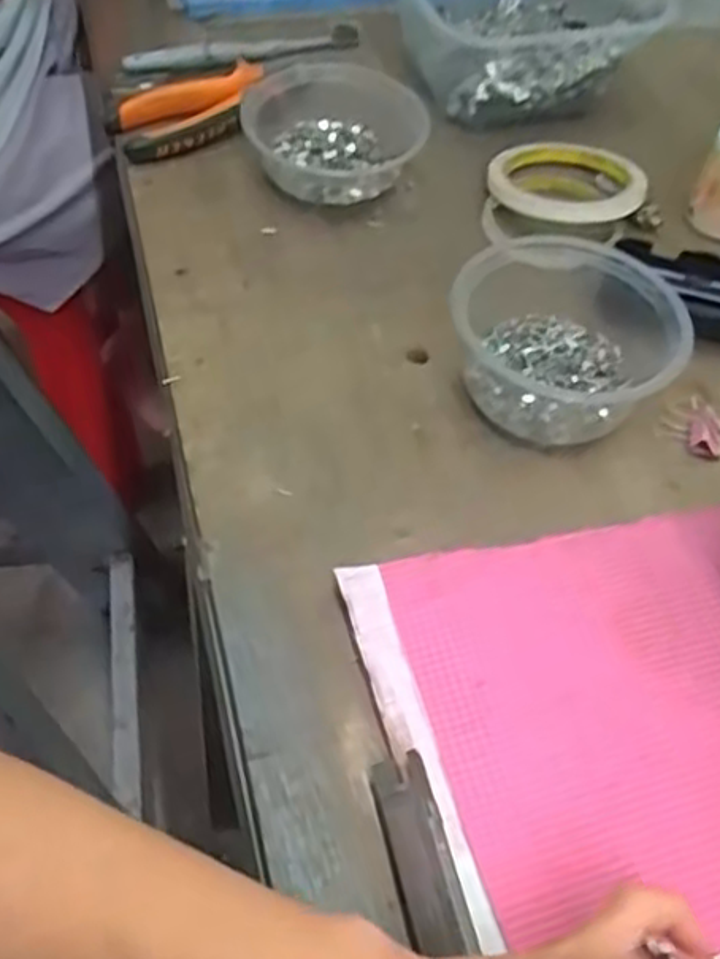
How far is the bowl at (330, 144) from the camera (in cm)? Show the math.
Edge pixels: (242, 131), (430, 131)
True size ≈ 12.2 cm
Apparent size = 430 - 242 = 188 px
Focal length ≈ 960 px
Distance = focal length · true size / apparent size = 960 · 12.2 / 188 = 62.3 cm
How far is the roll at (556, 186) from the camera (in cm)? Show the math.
Edge pixels: (485, 174), (648, 191)
True size ≈ 10.6 cm
Apparent size = √((648 - 485)² + (191 - 174)²) = 164 px
Distance = focal length · true size / apparent size = 960 · 10.6 / 164 = 62.0 cm
